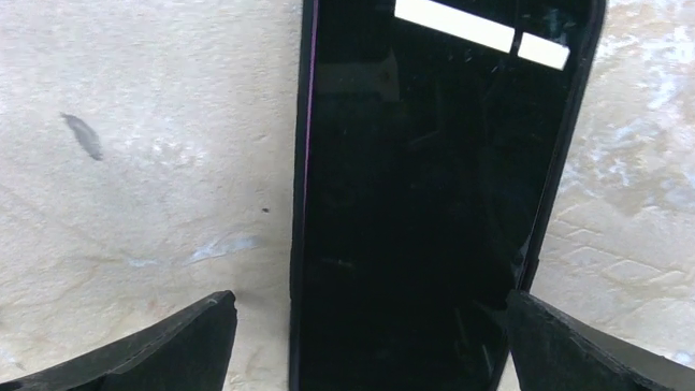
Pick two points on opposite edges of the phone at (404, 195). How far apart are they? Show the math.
Real size ≈ 8.0 cm
Opposite edges: (295, 191), (552, 202)
Apparent size = sqrt((552 - 295)^2 + (202 - 191)^2) = 257 px
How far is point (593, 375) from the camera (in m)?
0.091
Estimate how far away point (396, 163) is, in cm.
13.8
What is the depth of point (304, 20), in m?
0.121
